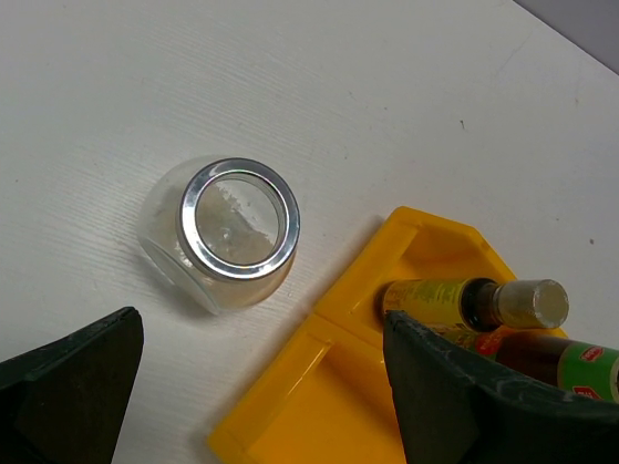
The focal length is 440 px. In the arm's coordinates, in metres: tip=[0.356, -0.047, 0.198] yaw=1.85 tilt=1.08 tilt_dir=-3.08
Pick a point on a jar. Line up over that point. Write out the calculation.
Jar: pixel (219, 220)
Going straight down, the gripper lands at: (177, 327)
Offset right in the image ≈ 0.006 m
Offset up in the image ≈ 0.056 m
Image right, in the arm's axes = (cos(yaw), sin(yaw)) = (cos(1.85), sin(1.85)) = (-0.276, 0.961)
Image up, in the arm's axes = (-sin(yaw), cos(yaw)) = (-0.961, -0.276)
Move = offset right × image right + offset up × image up = 0.006 × (-0.276, 0.961) + 0.056 × (-0.961, -0.276) = (-0.055, -0.010) m
Goal = tip + move = (0.356, -0.047) + (-0.055, -0.010) = (0.301, -0.057) m
Distance to move = √((-0.055)² + (-0.010)²) = 0.056 m
Lined up to begin with (within 0.02 m)? 0.056 ≥ 0.02, so no
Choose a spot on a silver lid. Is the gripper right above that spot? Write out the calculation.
Silver lid: pixel (254, 172)
Going straight down, the gripper lands at: (177, 327)
Offset right in the image ≈ 0.023 m
Offset up in the image ≈ 0.084 m
Image right, in the arm's axes = (cos(yaw), sin(yaw)) = (cos(1.85), sin(1.85)) = (-0.276, 0.961)
Image up, in the arm's axes = (-sin(yaw), cos(yaw)) = (-0.961, -0.276)
Move = offset right × image right + offset up × image up = 0.023 × (-0.276, 0.961) + 0.084 × (-0.961, -0.276) = (-0.087, -0.001) m
Goal = tip + move = (0.356, -0.047) + (-0.087, -0.001) = (0.269, -0.048) m
Distance to move = √((-0.087)² + (-0.001)²) = 0.087 m
Lined up (within 0.02 m)? 0.087 ≥ 0.02, so no
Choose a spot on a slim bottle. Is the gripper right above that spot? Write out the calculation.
Slim bottle: pixel (477, 305)
Going straight down, the gripper lands at: (177, 327)
Offset right in the image ≈ 0.169 m
Offset up in the image ≈ 0.013 m
Image right, in the arm's axes = (cos(yaw), sin(yaw)) = (cos(1.85), sin(1.85)) = (-0.276, 0.961)
Image up, in the arm's axes = (-sin(yaw), cos(yaw)) = (-0.961, -0.276)
Move = offset right × image right + offset up × image up = 0.169 × (-0.276, 0.961) + 0.013 × (-0.961, -0.276) = (-0.059, 0.159) m
Goal = tip + move = (0.356, -0.047) + (-0.059, 0.159) = (0.297, 0.112) m
Distance to move = √((-0.059)² + 0.159²) = 0.170 m
Lined up (within 0.02 m)? 0.170 ≥ 0.02, so no
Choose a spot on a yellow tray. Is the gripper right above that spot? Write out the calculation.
Yellow tray: pixel (310, 437)
Going straight down, the gripper lands at: (177, 327)
Offset right in the image ≈ 0.107 m
Offset up in the image ≈ -0.087 m
Image right, in the arm's axes = (cos(yaw), sin(yaw)) = (cos(1.85), sin(1.85)) = (-0.276, 0.961)
Image up, in the arm's axes = (-sin(yaw), cos(yaw)) = (-0.961, -0.276)
Move = offset right × image right + offset up × image up = 0.107 × (-0.276, 0.961) + (-0.087) × (-0.961, -0.276) = (0.054, 0.127) m
Goal = tip + move = (0.356, -0.047) + (0.054, 0.127) = (0.410, 0.080) m
Distance to move = √(0.054² + 0.127²) = 0.138 m
Lined up (within 0.02 m)? 0.138 ≥ 0.02, so no
